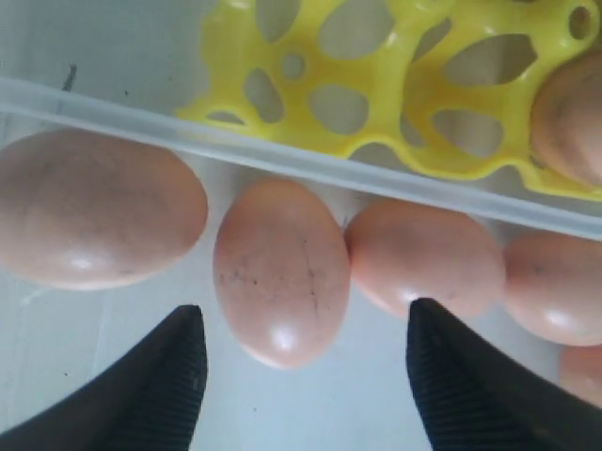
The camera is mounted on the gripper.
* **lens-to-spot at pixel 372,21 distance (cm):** 13.4
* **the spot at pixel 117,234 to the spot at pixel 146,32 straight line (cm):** 7.0
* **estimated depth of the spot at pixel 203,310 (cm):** 17.1
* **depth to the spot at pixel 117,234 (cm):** 11.5
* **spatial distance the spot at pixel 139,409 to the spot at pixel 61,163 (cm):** 6.7
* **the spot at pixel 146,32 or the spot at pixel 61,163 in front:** spot at pixel 61,163
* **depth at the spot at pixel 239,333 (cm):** 13.5
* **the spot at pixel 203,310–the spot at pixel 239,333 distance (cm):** 4.0
